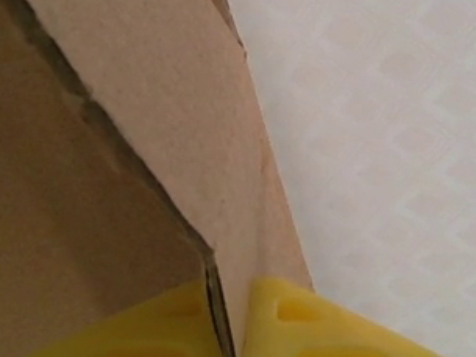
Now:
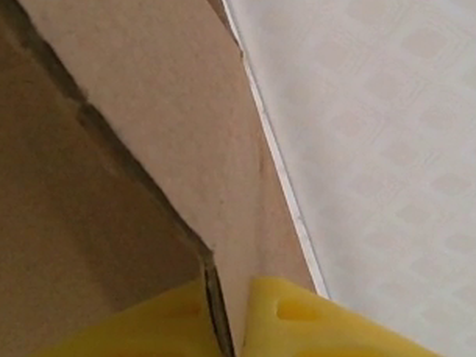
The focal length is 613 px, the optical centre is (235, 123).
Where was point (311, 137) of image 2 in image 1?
[290, 157]
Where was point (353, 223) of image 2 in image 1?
[332, 242]
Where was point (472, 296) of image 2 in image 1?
[448, 315]
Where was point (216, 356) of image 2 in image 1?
on the gripper
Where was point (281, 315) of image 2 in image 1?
on the gripper
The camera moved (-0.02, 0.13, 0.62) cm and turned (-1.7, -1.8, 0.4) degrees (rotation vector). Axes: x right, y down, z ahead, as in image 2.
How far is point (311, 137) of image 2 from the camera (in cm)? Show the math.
Same point in image 1: (290, 157)
Lens distortion: small
With the camera's turn undone = (290, 157) rotated by (1.7, 1.8, -0.4) degrees = (310, 138)
Parallax in x = 310 - 311 = -1 px, too small to triangulate
Depth by eye ≈ 51.9 cm
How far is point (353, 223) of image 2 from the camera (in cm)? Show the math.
Same point in image 1: (332, 242)
Lens distortion: small
With the camera's turn undone = (332, 242) rotated by (1.7, 1.8, -0.4) degrees = (352, 223)
Parallax in x = 352 - 353 = -1 px, too small to triangulate
Depth by eye ≈ 55.6 cm
